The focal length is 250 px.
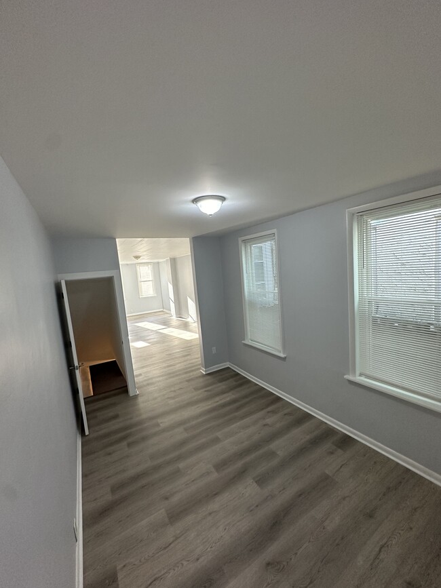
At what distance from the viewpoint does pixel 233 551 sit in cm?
170

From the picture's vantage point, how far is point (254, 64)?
0.77 m

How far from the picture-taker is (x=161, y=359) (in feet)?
18.3

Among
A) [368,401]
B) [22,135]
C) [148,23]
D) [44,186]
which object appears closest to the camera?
[148,23]

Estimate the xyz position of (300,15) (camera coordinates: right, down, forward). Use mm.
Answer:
(202, -700, 622)

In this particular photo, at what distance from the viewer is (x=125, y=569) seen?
1.63 metres

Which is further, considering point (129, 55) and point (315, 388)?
point (315, 388)

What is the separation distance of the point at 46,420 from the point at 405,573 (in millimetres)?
2334

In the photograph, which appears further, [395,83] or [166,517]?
[166,517]

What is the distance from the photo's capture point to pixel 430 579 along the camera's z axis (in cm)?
148

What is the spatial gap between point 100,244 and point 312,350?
3304 millimetres

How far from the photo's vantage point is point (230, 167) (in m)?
1.52

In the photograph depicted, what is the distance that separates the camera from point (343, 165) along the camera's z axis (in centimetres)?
163

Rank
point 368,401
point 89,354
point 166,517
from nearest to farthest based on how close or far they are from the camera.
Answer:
point 166,517
point 368,401
point 89,354

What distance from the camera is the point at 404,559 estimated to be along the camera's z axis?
5.22 feet

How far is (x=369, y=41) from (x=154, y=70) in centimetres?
63

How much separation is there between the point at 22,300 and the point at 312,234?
2690 millimetres

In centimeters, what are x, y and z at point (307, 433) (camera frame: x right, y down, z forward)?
(99, 158, 282)

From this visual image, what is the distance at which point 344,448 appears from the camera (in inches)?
99.8

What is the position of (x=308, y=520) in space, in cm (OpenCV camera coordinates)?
(66, 171, 187)

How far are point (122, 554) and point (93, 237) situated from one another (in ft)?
11.2

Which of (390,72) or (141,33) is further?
(390,72)

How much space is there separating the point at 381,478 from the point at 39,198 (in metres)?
3.58
